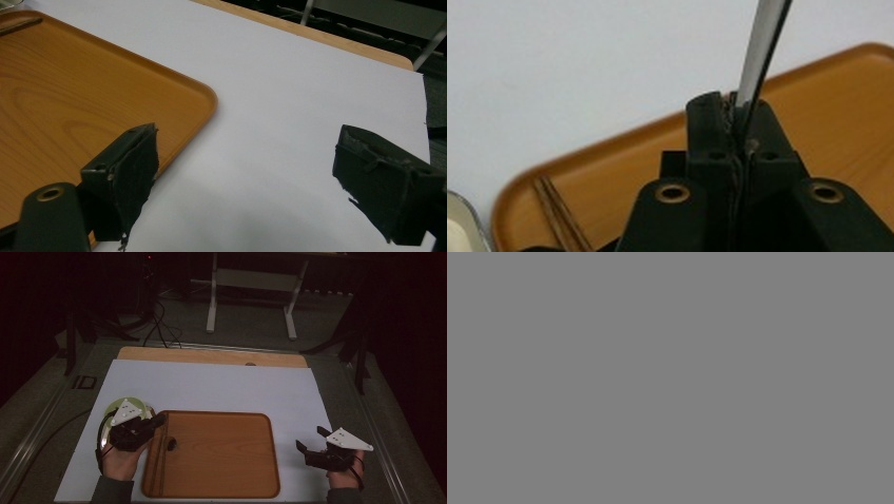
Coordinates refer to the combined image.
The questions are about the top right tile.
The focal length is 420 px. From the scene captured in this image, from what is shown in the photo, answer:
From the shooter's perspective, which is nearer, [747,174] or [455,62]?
[747,174]

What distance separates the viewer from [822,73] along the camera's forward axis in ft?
1.189

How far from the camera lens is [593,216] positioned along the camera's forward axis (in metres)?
0.248

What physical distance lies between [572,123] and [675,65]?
0.102 metres

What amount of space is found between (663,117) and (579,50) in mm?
96

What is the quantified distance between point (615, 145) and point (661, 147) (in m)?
0.031

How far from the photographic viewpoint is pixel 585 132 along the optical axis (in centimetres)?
29.0

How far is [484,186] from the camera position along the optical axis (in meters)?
0.254

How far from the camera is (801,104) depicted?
0.334 meters

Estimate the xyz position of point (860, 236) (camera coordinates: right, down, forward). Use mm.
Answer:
(29, 17, 62)

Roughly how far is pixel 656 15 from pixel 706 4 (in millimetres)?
57

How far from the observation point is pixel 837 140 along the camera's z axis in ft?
1.029

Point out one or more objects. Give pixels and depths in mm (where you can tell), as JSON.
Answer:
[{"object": "silvery dish", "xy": [461, 220], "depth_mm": 232}, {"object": "slim shiny metal utensil handle", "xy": [772, 0]}]

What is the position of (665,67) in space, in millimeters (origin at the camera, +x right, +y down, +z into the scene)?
(-4, -49, 344)

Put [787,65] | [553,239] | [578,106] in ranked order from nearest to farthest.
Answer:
1. [553,239]
2. [578,106]
3. [787,65]

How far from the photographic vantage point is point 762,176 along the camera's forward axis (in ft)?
0.261

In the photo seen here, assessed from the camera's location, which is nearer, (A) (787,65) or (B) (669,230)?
(B) (669,230)

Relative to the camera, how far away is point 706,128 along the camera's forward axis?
0.309ft
